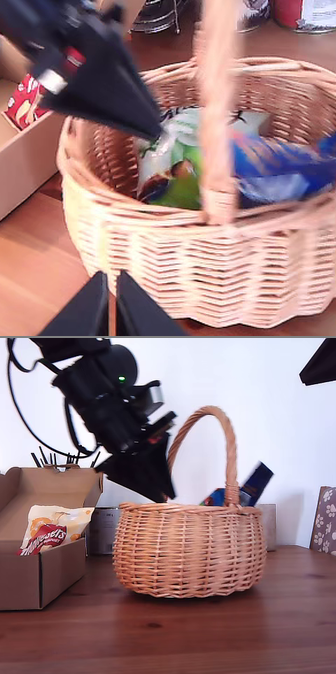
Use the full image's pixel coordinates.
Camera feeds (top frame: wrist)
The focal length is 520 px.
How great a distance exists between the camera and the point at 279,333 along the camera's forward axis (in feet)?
1.22

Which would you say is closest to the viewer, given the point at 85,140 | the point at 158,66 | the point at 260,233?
the point at 260,233

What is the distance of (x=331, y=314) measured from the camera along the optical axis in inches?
14.99

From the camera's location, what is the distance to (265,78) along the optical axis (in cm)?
40.8

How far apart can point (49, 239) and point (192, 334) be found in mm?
154

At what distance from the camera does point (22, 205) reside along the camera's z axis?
488 mm

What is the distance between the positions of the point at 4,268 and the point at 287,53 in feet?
1.39

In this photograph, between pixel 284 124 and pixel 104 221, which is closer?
pixel 104 221

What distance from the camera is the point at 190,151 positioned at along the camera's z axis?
15.11 inches

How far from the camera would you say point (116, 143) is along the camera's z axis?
418mm

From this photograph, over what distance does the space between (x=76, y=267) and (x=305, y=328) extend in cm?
18.0

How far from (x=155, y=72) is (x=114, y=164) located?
0.265ft

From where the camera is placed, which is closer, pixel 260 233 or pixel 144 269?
pixel 260 233

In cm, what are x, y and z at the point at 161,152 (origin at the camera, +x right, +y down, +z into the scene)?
(-0.5, -1.2, 39.5)

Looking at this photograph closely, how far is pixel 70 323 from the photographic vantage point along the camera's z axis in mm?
98

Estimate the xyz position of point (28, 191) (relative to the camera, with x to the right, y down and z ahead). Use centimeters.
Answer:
(-13.3, 2.2, 48.5)

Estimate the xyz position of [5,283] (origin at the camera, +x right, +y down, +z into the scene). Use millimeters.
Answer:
(-134, 96, 417)

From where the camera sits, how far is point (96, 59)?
286 millimetres

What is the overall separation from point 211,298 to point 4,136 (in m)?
0.34

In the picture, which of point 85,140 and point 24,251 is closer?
point 85,140

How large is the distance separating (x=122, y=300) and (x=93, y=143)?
283 millimetres

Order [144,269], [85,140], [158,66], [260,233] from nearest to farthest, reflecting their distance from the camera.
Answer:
[260,233], [144,269], [85,140], [158,66]

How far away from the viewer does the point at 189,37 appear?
70.6 centimetres
